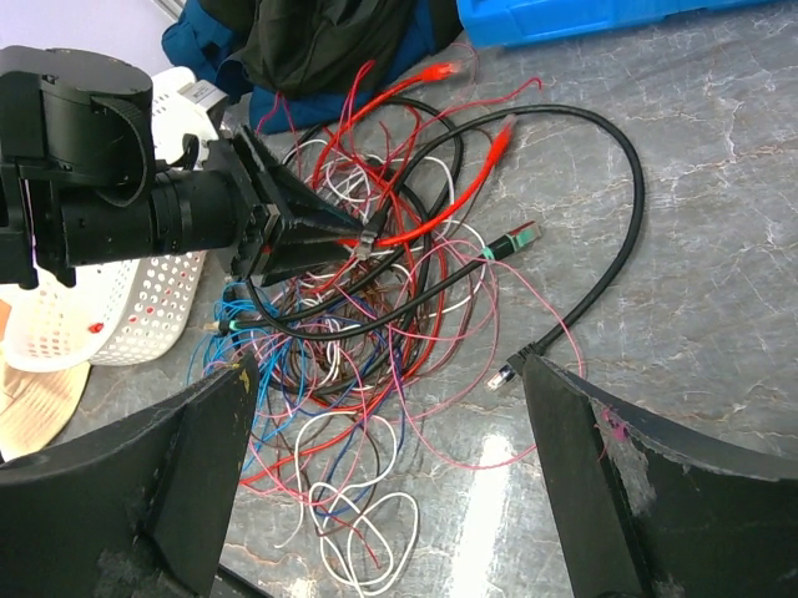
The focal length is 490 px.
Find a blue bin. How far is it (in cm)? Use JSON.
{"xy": [491, 21], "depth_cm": 37.5}
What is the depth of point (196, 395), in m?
0.109
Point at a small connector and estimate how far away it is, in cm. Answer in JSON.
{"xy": [505, 374], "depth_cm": 31.6}
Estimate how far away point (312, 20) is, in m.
0.400
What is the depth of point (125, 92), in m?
0.238
